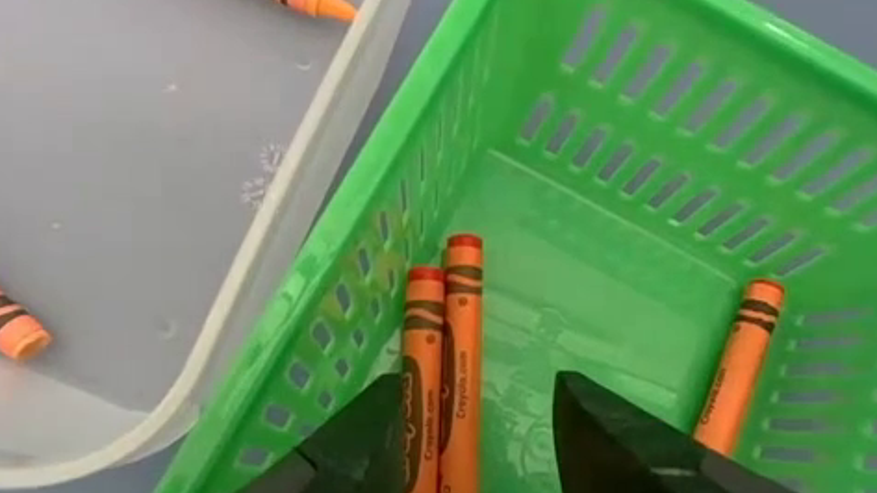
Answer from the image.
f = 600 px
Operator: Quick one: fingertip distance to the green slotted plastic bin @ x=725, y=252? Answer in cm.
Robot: 8.1
